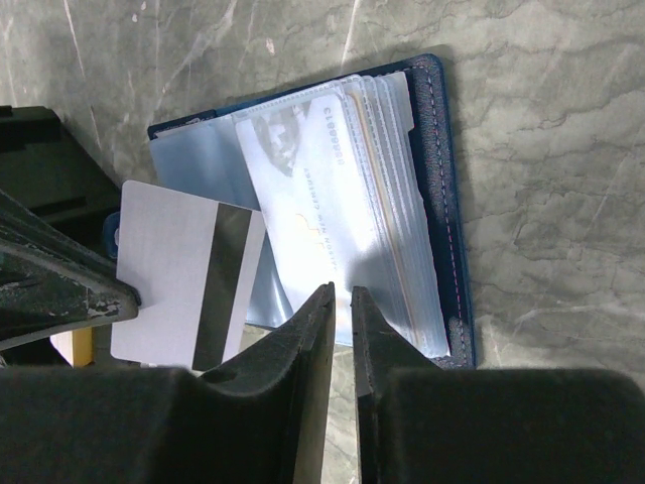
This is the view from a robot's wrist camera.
Of the portrait located at (280, 142) and the point at (528, 71), the shallower in depth is the point at (528, 71).
The segment joining the portrait located at (280, 142) and the point at (528, 71) has a length of 80 millimeters.
The point at (119, 347) is at a depth of 197 millimeters.
From the lens, the point at (623, 337) is about 112 millimeters away.
The range from the camera to the point at (52, 252) is 174 millimeters.
The 3D distance between the point at (439, 319) and the point at (119, 347) comes to 139 millimeters.
